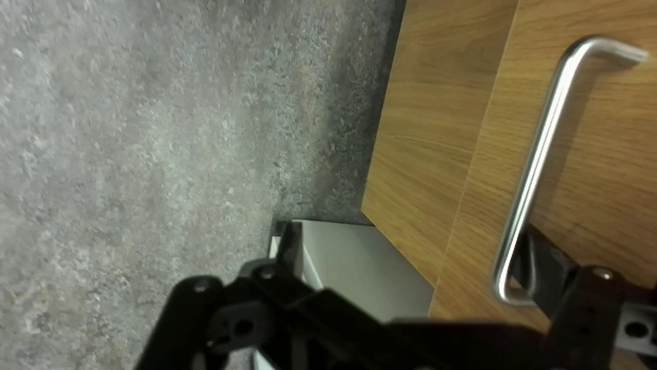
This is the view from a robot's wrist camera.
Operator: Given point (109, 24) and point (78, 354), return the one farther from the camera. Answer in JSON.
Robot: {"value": "point (78, 354)"}
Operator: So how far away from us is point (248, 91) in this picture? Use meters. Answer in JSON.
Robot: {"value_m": 0.840}
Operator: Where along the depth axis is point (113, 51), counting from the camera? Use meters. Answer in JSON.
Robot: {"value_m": 0.752}
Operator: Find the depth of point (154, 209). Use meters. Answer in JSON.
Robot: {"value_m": 0.862}
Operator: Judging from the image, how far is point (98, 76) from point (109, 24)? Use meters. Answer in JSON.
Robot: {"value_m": 0.104}
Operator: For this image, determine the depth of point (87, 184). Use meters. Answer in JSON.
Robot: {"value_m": 0.809}
